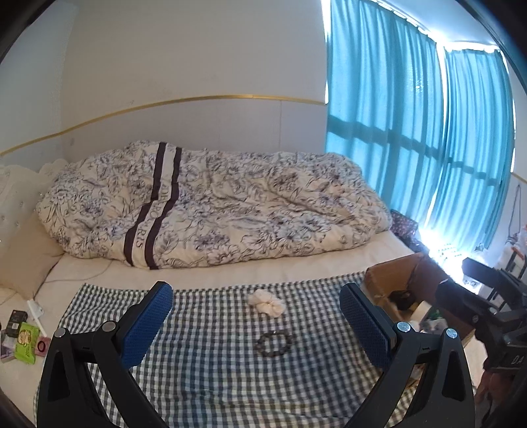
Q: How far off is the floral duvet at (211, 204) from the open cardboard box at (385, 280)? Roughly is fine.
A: 71 centimetres
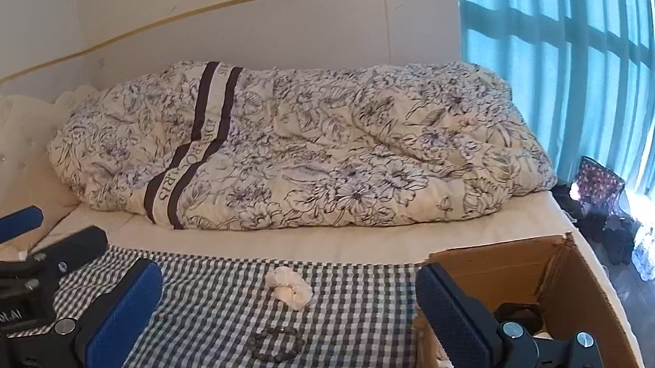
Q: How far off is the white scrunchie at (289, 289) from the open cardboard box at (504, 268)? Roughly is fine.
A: 35 centimetres
